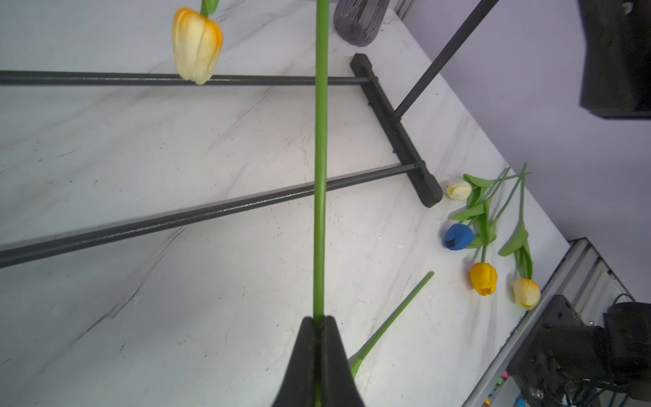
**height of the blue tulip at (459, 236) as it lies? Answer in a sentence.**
It stands 1.3 in high.

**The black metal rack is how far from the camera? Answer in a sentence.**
The depth is 14.8 in.

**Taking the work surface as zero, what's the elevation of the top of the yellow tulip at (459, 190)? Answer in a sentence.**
Its top is 1.3 in up.

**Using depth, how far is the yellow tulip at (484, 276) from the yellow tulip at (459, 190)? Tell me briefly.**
roughly 5.3 in

